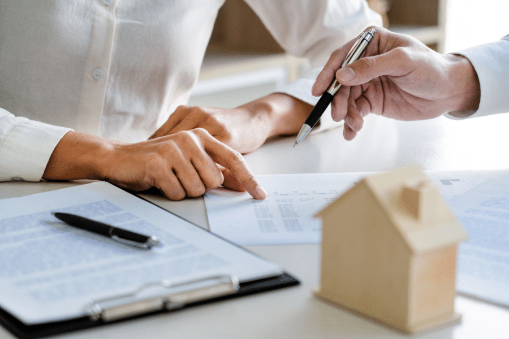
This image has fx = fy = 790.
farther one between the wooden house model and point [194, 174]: point [194, 174]
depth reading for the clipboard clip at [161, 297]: 581 mm
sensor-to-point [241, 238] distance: 689 mm
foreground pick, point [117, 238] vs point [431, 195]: point [431, 195]
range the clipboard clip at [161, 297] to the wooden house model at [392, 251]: 170 mm
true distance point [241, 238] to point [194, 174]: 123 mm
